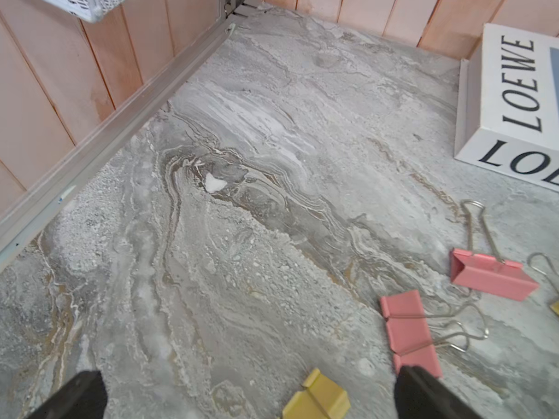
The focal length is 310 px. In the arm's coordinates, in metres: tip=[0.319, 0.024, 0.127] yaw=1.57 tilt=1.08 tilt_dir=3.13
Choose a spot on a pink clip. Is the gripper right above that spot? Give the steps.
Pink clip: pixel (483, 272)
Going straight down, the gripper lands at: (246, 406)
Offset right in the image ≈ 0.172 m
Offset up in the image ≈ 0.076 m
Image right, in the arm's axes = (cos(yaw), sin(yaw)) = (cos(1.57), sin(1.57)) = (0.001, 1.000)
Image up, in the arm's axes = (-sin(yaw), cos(yaw)) = (-1.000, 0.001)
Move = offset right × image right + offset up × image up = 0.172 × (0.001, 1.000) + 0.076 × (-1.000, 0.001) = (-0.076, 0.172) m
New position = tip + move = (0.319, 0.024) + (-0.076, 0.172) = (0.243, 0.196) m
Distance to move = √((-0.076)² + 0.172²) = 0.188 m
Lined up (within 0.02 m)? 0.188 ≥ 0.02, so no
